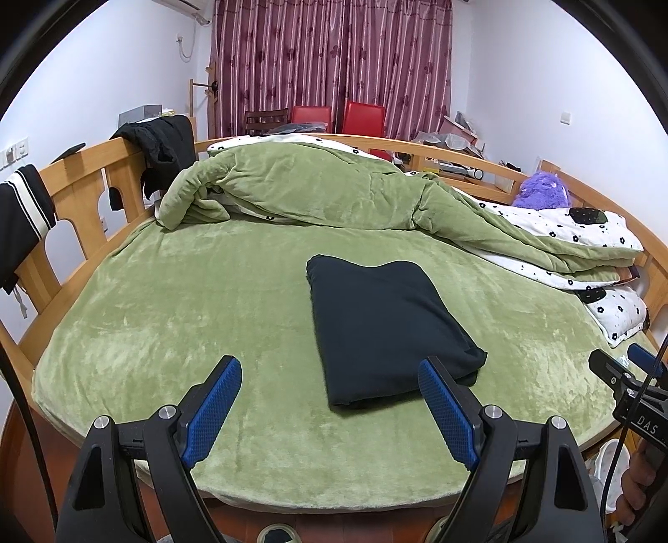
Pixel 385,444 — depth? Use a full sentence.

From where the picture was taken, pixel 385,444 is about 0.306 m away.

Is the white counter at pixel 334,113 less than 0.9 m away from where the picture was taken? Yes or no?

The camera can't see the white counter from here.

Does this frame include the bunched green duvet? Yes or no?

yes

What's the z-distance of the green bed cover at pixel 167,318 from the camera? Use a full sentence.

The camera sees the green bed cover at pixel 167,318 at a depth of 0.462 m.

How far is pixel 424,326 located from pixel 372,471? Use a full sentence.

Measured in 3D, the distance from pixel 424,326 to pixel 372,471 is 0.248 m.

